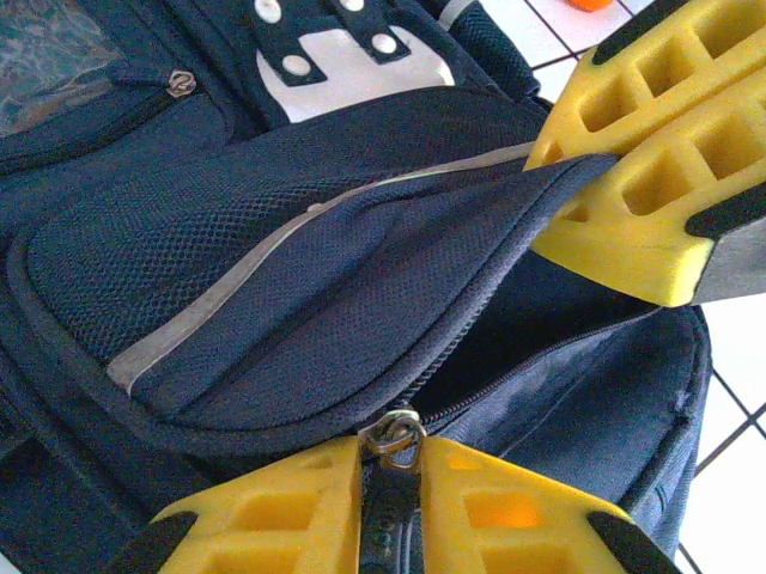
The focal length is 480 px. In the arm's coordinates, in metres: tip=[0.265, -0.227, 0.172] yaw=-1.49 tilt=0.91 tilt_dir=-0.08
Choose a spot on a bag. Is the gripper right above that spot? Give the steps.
Bag: at (261, 260)
Spot straight below the gripper: (387, 461)
Gap right in the picture ≈ -0.029 m
Gap up in the picture ≈ 0.042 m
Picture right, in the arm's axes = (cos(yaw), sin(yaw)) = (cos(-1.49), sin(-1.49)) = (0.081, -0.997)
Picture up, in the arm's axes = (-sin(yaw), cos(yaw)) = (0.997, 0.081)
Move = gap right × picture right + gap up × picture up = -0.029 × (0.081, -0.997) + 0.042 × (0.997, 0.081) = (0.040, 0.032) m
Target = tip + move = (0.265, -0.227) + (0.040, 0.032) = (0.305, -0.195) m
Length of the move = √(0.040² + 0.032²) = 0.051 m
Lined up (within 0.02 m)? 0.051 ≥ 0.02, so no
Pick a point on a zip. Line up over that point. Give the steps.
Zip: at (180, 83)
Spot straight below the gripper: (387, 461)
Gap right in the picture ≈ -0.081 m
Gap up in the picture ≈ 0.171 m
Picture right, in the arm's axes = (cos(yaw), sin(yaw)) = (cos(-1.49), sin(-1.49)) = (0.081, -0.997)
Picture up, in the arm's axes = (-sin(yaw), cos(yaw)) = (0.997, 0.081)
Move = gap right × picture right + gap up × picture up = -0.081 × (0.081, -0.997) + 0.171 × (0.997, 0.081) = (0.164, 0.095) m
Target = tip + move = (0.265, -0.227) + (0.164, 0.095) = (0.429, -0.132) m
Length of the move = √(0.164² + 0.095²) = 0.190 m
Lined up already (within 0.02 m)? 0.190 ≥ 0.02, so no
